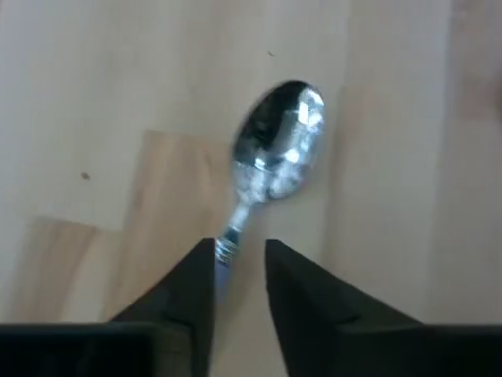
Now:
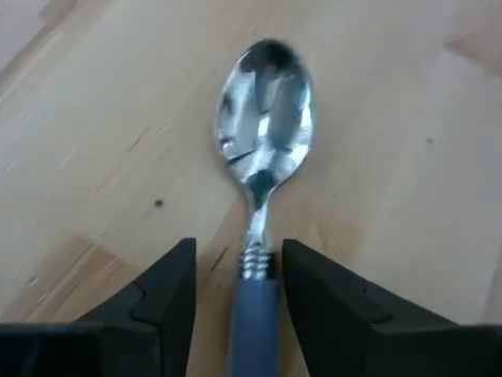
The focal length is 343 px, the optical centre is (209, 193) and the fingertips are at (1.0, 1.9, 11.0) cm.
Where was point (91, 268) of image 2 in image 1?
[57, 235]
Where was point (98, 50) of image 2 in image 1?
out of view
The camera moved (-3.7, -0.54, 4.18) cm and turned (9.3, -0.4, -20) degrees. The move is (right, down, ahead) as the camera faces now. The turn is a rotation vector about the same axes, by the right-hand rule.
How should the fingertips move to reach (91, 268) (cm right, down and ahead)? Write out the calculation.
Same point in image 1: (57, 235)
Lens distortion: small
Corrected for the turn = (57, 235) rotated by (-9.3, 0.4, 20) degrees = (42, 236)
Disparity in x = 42 − 91 = -49 px
Pixels from centre = 42 − 209 = -167 px
Depth = (focal length × move right − pixels from centre × move ahead) ÷ disparity = (343 × (-3.7) − (-167) × 4.18) ÷ (-49) = (-1269.1 − (-698.06)) ÷ (-49) = -571.04 ÷ (-49) = 11.7 cm
Right of the camera = (x − centre x) × depth ÷ focal length = (91 − 209) × 11.7 ÷ 343 = -4.0 cm
Down from the camera = (y − centre y) × depth ÷ focal length = (268 − 193) × 11.7 ÷ 343 = 2.6 cm
From the fingertips = (right, down, depth) − fingertips = (-4.0, 2.6, 11.7) − (1.0, 1.9, 11.0) = (-5.0, 0.7, 0.7) cm
Is that point where the fingertips would close? no
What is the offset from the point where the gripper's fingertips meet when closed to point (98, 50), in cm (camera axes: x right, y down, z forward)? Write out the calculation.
Same point in image 1: out of view, so can't triangulate
Estimated depth ≈ 13.6 cm
Right of the camera = (x − centre x) × depth ÷ focal length = (98 − 209) × 13.6 ÷ 343 = -4.4 cm
Down from the camera = (y − centre y) × depth ÷ focal length = (50 − 193) × 13.6 ÷ 343 = -5.7 cm
From the fingertips = (right, down, depth) − fingertips = (-4.4, -5.7, 13.6) − (1.0, 1.9, 11.0) = (-5.4, -7.6, 2.6) cm
Is that point where the fingertips would close? no
